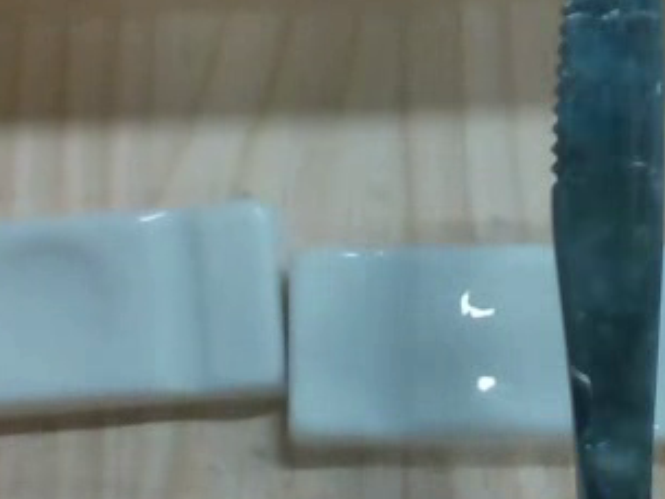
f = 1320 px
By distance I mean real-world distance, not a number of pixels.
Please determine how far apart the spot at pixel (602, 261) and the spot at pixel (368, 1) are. 182 mm
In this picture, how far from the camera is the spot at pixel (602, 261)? 176 mm
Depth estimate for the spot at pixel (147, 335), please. 307 mm
